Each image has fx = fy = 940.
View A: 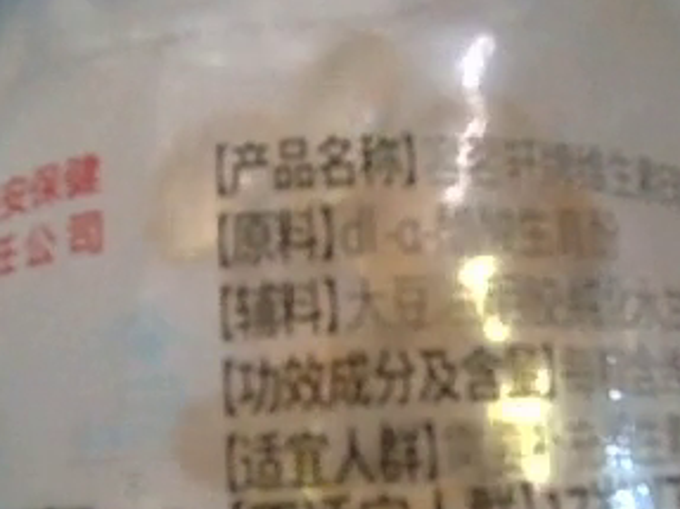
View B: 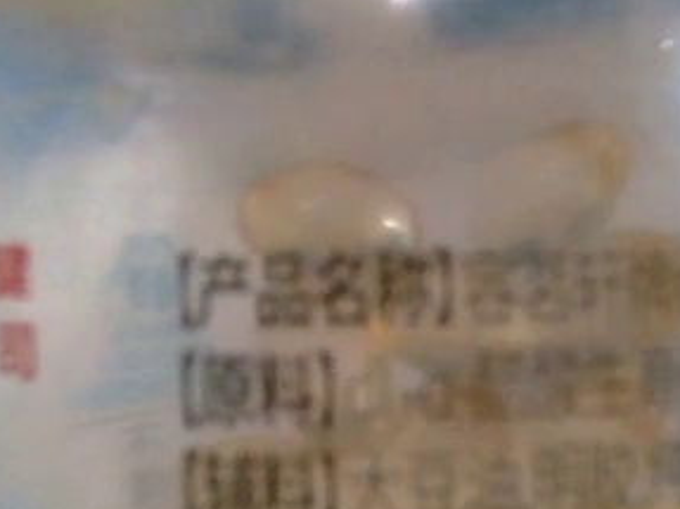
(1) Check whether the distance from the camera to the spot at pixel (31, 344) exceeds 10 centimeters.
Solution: no
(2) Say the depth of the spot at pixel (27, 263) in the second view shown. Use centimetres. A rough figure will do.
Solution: 6
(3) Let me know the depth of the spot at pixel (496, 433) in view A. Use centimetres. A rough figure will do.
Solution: 4
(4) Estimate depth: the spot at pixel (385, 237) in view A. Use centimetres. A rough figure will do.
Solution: 5
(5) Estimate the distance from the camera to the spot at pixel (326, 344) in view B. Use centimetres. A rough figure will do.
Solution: 5
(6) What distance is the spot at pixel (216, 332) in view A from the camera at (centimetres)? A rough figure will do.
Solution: 4
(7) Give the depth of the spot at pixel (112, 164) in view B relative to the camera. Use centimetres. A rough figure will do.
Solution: 6
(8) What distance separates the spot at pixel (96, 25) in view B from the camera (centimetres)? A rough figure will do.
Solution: 6
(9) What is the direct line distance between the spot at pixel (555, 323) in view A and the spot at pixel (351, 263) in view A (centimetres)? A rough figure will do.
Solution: 1
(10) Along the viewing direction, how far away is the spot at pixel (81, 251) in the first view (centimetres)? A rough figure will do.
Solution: 5
